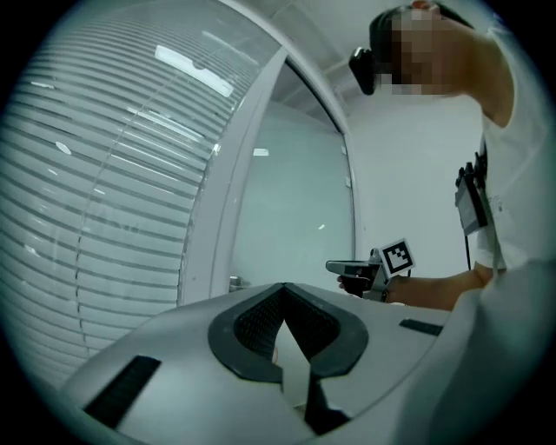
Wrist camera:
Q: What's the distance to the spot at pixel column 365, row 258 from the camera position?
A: 93.0 centimeters
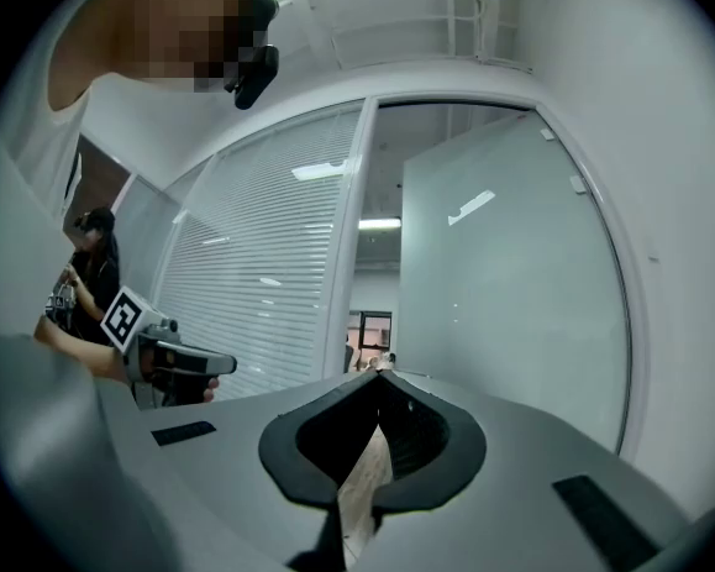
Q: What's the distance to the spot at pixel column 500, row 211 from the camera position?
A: 50.0 centimeters
